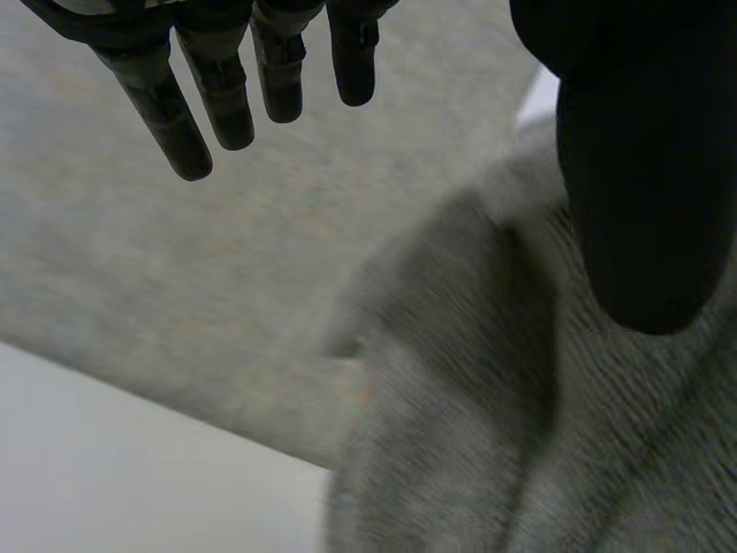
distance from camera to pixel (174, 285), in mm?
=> approx. 487 mm
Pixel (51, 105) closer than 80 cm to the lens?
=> yes
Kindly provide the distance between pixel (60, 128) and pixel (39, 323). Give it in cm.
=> approx. 20.0 cm
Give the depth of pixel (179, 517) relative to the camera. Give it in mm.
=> approx. 349 mm
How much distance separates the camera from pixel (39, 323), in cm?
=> approx. 46.5 cm
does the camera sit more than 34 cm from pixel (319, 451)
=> yes
